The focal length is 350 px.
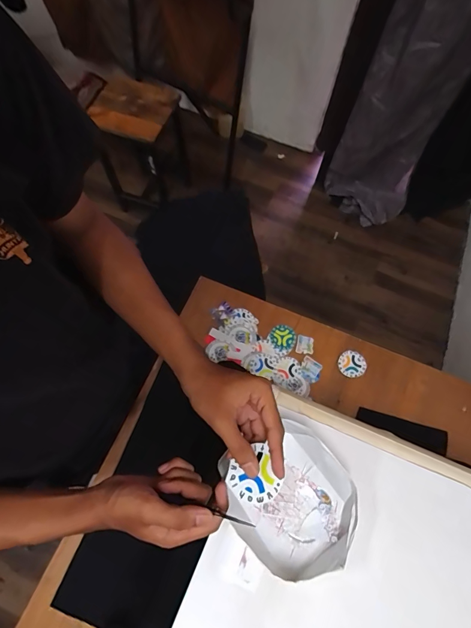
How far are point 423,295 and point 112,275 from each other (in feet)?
5.512

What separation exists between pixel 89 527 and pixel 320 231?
166.3 cm

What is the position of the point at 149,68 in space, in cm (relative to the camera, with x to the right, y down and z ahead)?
(-38.8, -110.9, 158.6)

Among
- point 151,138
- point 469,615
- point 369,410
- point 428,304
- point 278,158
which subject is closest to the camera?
point 469,615

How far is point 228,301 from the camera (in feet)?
2.583

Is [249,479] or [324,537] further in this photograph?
[324,537]

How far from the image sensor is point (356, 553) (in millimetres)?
484

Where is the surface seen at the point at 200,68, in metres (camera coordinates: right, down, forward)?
(-0.145, -1.018, 1.456)

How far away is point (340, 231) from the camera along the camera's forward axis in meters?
1.776

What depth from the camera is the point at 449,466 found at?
524mm

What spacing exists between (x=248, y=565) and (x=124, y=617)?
24.1 cm

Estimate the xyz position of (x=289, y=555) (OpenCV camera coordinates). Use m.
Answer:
(0.072, 0.323, 0.470)

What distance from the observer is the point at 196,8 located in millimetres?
1256

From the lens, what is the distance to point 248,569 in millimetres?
474

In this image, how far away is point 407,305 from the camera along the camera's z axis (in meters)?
1.688

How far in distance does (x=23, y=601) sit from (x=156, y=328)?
4.480ft

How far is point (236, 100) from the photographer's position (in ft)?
4.958

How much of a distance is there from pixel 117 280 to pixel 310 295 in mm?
1365

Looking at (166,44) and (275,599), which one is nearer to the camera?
(275,599)

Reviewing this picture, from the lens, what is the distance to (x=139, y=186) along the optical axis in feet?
5.655

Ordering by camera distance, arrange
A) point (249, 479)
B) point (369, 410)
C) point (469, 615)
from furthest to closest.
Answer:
point (369, 410)
point (469, 615)
point (249, 479)

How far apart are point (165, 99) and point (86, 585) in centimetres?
152.1

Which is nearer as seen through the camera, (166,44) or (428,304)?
(166,44)
